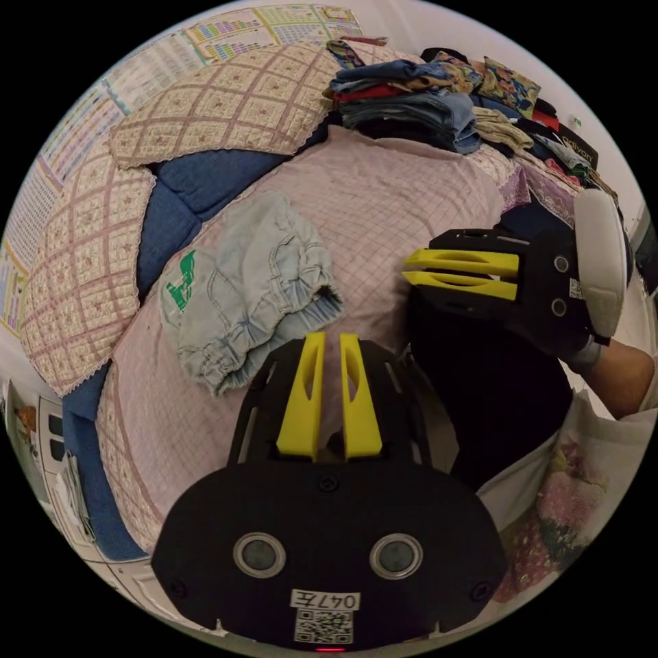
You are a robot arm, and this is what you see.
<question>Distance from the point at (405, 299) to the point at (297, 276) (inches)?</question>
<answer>Approx. 8.6 inches.</answer>
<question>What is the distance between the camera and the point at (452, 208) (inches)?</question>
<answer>Approx. 15.4 inches.</answer>
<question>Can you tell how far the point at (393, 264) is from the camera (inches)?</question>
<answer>Approx. 14.4 inches.</answer>
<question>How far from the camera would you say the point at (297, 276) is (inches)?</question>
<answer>Approx. 13.7 inches.</answer>
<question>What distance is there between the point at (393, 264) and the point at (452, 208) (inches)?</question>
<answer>Approx. 11.1 inches.</answer>
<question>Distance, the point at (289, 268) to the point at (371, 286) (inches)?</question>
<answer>Approx. 6.4 inches.</answer>
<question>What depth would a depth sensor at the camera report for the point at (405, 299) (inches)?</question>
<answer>Approx. 14.4 inches.</answer>
